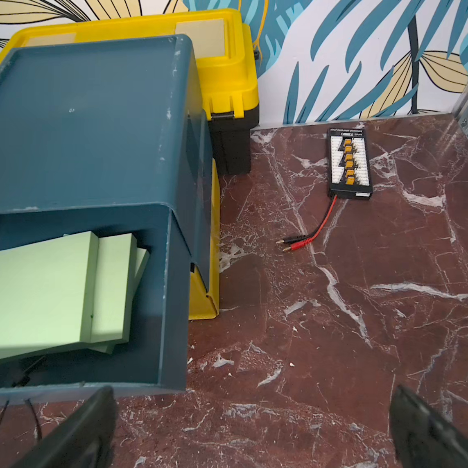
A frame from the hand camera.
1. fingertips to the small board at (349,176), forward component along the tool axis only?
0.387 meters
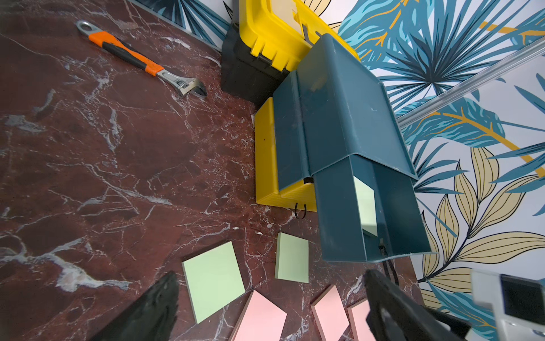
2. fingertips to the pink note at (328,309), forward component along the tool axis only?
0.163 meters
